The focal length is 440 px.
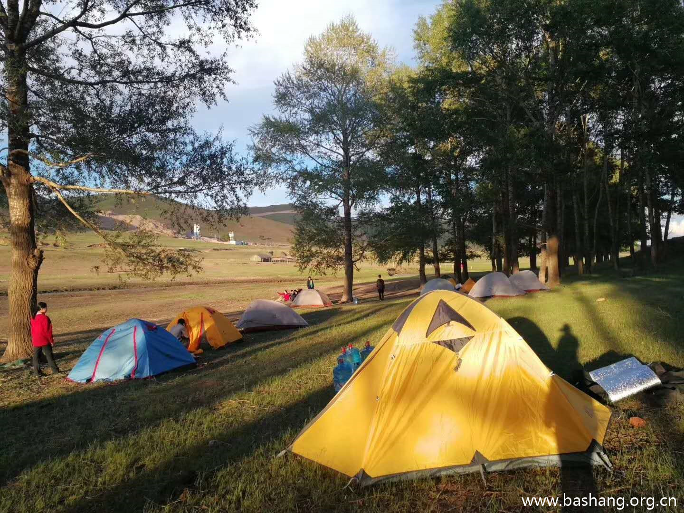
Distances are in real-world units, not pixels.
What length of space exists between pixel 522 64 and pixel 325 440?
22.2 metres

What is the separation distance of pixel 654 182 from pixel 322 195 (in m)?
21.9

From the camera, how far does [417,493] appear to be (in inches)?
170

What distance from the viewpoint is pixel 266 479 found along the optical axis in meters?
4.58

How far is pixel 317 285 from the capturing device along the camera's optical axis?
48469 mm

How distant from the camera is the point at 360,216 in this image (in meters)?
26.9

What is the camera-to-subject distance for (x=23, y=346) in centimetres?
1234

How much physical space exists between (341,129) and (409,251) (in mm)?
8984

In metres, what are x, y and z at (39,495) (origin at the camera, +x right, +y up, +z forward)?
(-3.12, -2.47, 4.50)

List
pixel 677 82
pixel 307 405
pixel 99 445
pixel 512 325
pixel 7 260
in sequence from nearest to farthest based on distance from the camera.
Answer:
pixel 99 445 < pixel 307 405 < pixel 512 325 < pixel 677 82 < pixel 7 260

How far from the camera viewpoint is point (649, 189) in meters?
22.4

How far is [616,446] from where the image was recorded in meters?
4.84

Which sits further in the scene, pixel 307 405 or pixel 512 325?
pixel 512 325

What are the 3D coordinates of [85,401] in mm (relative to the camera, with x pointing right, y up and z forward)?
(-5008, -2831, 8516)

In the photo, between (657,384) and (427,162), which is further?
(427,162)

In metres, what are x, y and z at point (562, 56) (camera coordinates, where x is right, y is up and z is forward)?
(10.01, 9.08, 19.80)

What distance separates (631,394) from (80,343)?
690 inches

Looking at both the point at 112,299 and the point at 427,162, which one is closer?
the point at 427,162

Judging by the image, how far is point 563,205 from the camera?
27.4 m

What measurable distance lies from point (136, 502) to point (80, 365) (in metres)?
7.68

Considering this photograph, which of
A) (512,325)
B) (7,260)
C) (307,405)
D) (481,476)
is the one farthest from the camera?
(7,260)

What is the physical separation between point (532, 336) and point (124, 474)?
9.13 meters

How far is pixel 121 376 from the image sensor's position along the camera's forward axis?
10.5 meters
